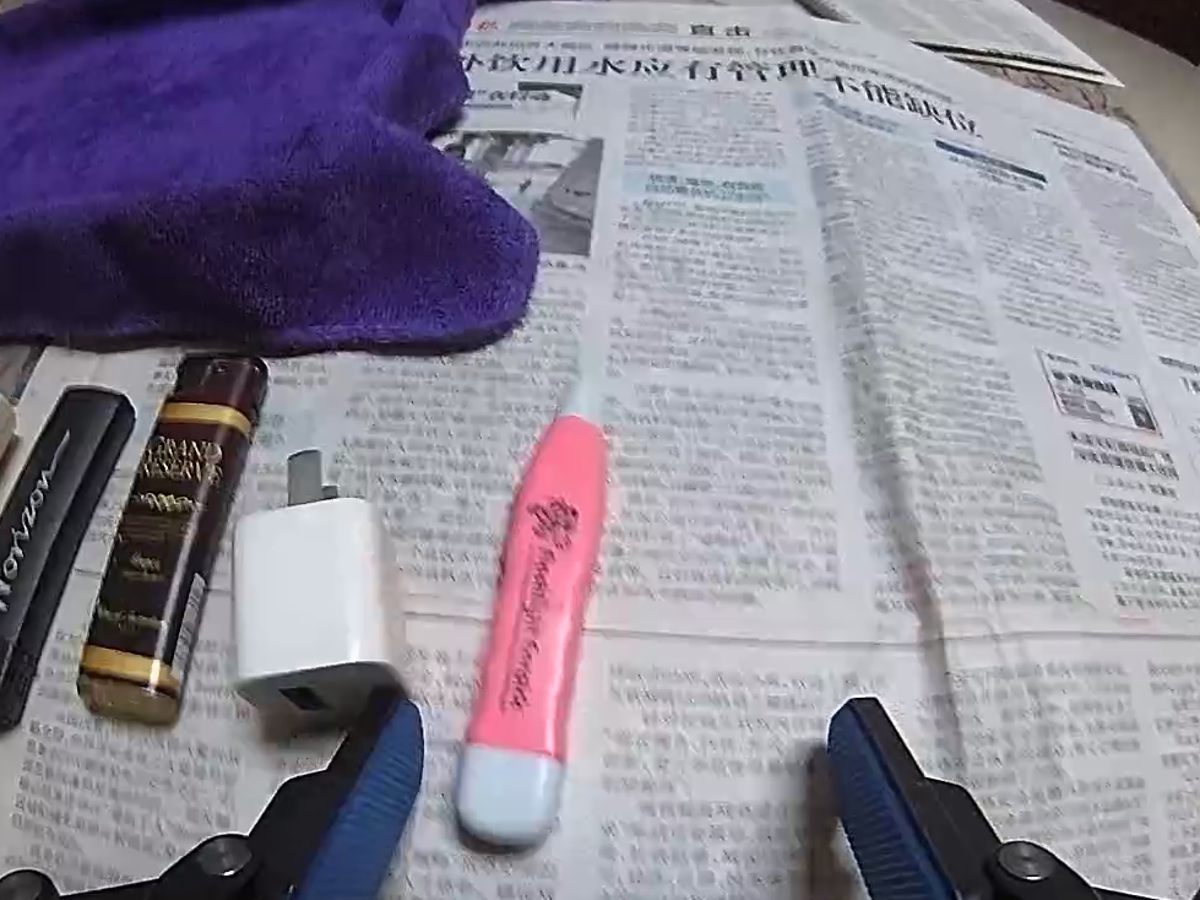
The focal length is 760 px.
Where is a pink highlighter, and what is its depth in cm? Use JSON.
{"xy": [511, 760], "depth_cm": 11.0}
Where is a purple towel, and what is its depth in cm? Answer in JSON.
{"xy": [191, 146], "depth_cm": 19.6}
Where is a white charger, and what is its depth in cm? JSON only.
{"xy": [314, 584], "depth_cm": 10.7}
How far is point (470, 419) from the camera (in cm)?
15.4
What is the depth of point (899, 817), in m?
0.085
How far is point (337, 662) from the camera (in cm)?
10.2
